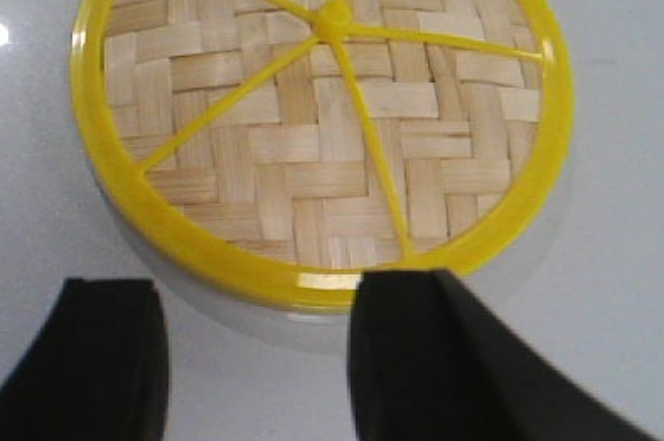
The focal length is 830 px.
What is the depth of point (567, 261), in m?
0.356
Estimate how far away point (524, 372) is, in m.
0.085
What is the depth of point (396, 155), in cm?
33.7
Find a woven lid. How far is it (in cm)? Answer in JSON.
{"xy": [321, 73], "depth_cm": 34.4}
